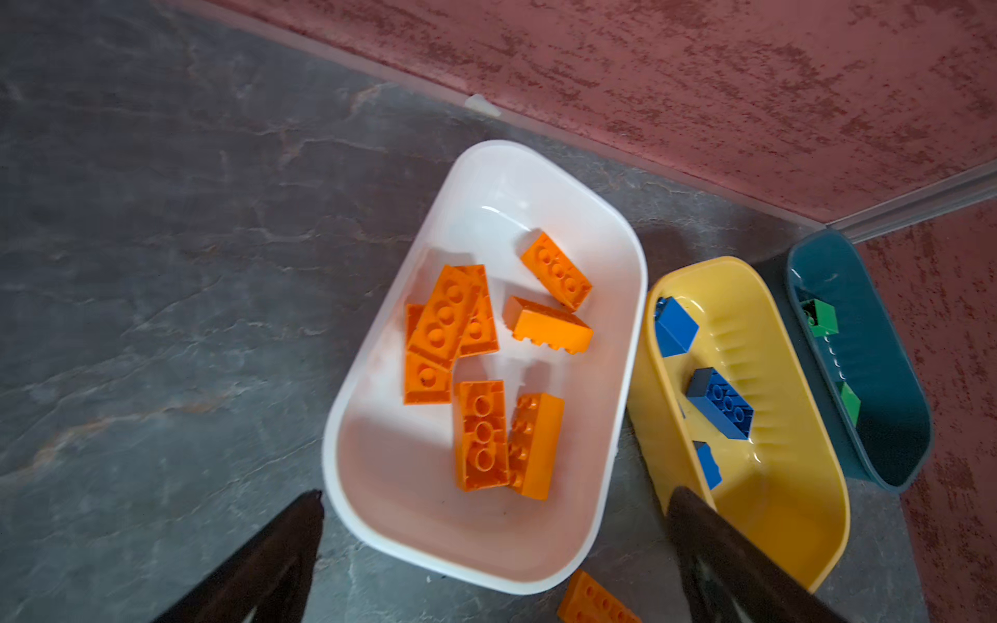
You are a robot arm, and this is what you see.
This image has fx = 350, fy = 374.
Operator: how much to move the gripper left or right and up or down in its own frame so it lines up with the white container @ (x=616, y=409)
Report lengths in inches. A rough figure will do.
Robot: right: 3 in, down: 3 in
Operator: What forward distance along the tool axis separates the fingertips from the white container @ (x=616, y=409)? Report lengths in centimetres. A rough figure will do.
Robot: 12 cm
